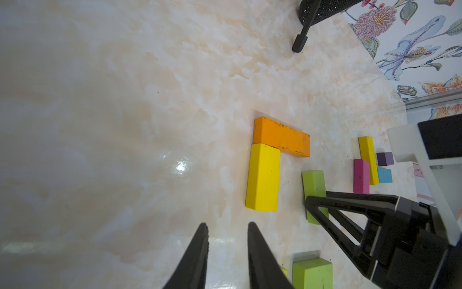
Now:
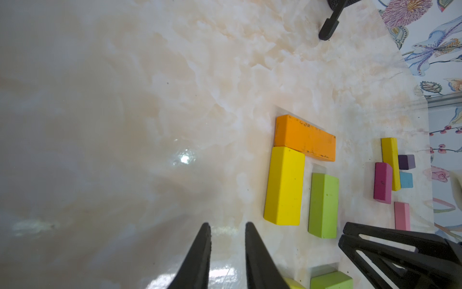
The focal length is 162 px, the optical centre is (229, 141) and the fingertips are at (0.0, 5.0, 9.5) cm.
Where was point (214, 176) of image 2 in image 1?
[199, 169]
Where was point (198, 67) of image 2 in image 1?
[183, 79]
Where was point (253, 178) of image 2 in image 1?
[235, 171]
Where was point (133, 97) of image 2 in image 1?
[130, 104]
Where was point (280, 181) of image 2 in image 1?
[258, 173]
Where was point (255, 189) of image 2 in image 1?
[237, 181]
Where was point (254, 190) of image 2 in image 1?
[236, 181]
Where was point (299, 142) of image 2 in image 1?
[274, 140]
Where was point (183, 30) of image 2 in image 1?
[171, 50]
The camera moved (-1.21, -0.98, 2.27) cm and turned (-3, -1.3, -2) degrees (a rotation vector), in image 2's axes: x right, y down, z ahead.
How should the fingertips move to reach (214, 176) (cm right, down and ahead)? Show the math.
In image 1: (199, 169)
Lens distortion: small
Corrected for the turn = (199, 169) rotated by (3, 1.3, 2) degrees = (202, 159)
Shift in y = 159 - 176 = -17 px
Pixels from centre = 159 - 141 = 18 px
Depth = (focal length · move down - pixels from centre · move ahead) / shift = (162 · (-0.98) - 18 · 2.27) / (-17) = (-158.76 - 40.86) / (-17) = -199.62 / (-17) = 11.7 cm
Right of the camera = (x - centre x) · depth / focal length = (214 - 229) · 11.7 / 162 = -1.1 cm
Down from the camera = (y - centre y) · depth / focal length = (176 - 141) · 11.7 / 162 = 2.5 cm
From the fingertips = (right, down, depth) - fingertips = (-1.1, 2.5, 11.7) - (0.0, 5.0, 9.5) = (-1.1, -2.5, 2.2) cm
If I closed now, would that point be between the fingertips? no
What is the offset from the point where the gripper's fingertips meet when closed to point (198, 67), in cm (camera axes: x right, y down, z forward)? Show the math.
In image 1: (183, 79)
Lens distortion: small, but non-square pixels can throw off triangulation
Estimated depth ≈ 11.7 cm
Right of the camera ≈ -2.2 cm
Down from the camera ≈ -5.0 cm
From the fingertips = (right, down, depth) - fingertips = (-2.2, -5.0, 11.7) - (0.0, 5.0, 9.5) = (-2.2, -10.0, 2.2) cm
If I closed now, would that point be between the fingertips? no
